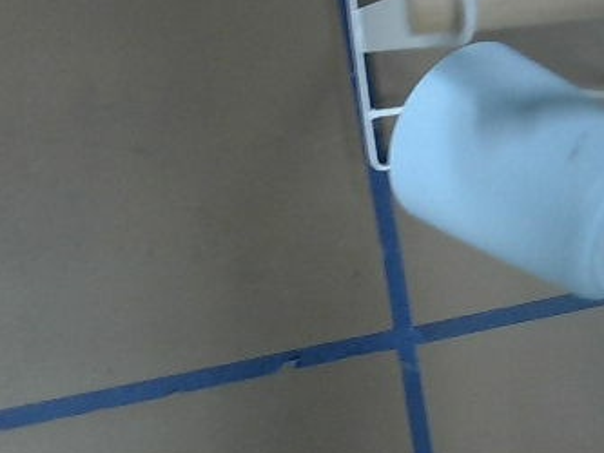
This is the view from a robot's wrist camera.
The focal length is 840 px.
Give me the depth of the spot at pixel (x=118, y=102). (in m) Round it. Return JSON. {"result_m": 0.40}
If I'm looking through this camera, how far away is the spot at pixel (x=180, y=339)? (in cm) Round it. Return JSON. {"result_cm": 42}
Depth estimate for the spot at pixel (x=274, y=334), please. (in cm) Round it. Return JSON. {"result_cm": 42}
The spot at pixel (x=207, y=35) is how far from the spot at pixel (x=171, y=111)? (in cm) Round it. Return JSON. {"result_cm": 4}
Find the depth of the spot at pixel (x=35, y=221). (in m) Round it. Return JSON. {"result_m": 0.40}
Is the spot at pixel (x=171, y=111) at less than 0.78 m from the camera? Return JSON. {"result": true}
